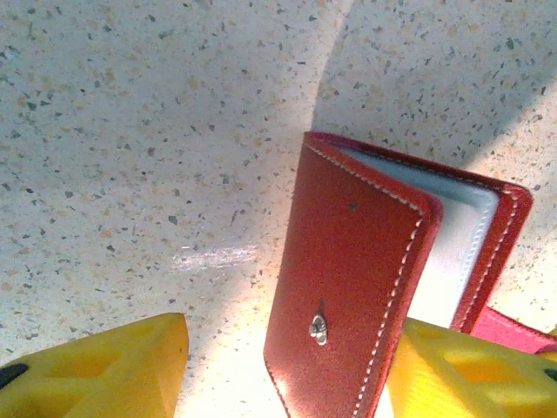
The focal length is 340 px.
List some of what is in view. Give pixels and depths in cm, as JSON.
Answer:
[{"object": "red card holder", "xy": [347, 287], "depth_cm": 9.9}]

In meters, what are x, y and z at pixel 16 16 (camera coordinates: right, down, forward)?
(-0.080, -0.059, 0.103)

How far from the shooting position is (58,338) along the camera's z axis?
0.486 feet

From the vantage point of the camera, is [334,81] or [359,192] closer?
[359,192]

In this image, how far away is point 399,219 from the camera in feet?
0.257

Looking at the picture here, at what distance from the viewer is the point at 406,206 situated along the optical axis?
0.076 m

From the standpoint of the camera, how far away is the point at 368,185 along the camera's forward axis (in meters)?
0.089

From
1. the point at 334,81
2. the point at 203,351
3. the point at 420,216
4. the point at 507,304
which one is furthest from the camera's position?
the point at 507,304

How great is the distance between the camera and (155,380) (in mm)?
74

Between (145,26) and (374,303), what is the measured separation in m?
0.111

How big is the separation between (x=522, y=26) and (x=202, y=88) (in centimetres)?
13.1

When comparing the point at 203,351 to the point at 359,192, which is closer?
the point at 359,192

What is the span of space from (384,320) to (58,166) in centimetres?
12.1

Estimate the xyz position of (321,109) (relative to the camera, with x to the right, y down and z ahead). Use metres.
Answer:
(0.017, -0.039, 0.133)

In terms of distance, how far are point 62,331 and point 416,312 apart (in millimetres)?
148

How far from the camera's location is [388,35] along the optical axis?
0.127 meters

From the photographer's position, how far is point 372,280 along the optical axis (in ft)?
0.288

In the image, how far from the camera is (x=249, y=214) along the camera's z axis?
144mm
